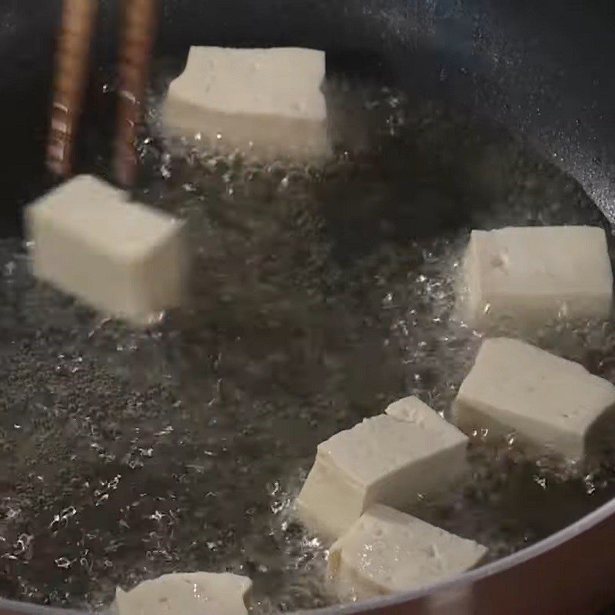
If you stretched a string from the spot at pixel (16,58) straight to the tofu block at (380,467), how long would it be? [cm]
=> 19
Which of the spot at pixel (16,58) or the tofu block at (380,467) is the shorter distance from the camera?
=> tofu block at (380,467)
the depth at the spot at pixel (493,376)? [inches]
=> 16
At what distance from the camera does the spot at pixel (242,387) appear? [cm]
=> 42
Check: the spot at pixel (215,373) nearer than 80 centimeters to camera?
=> yes
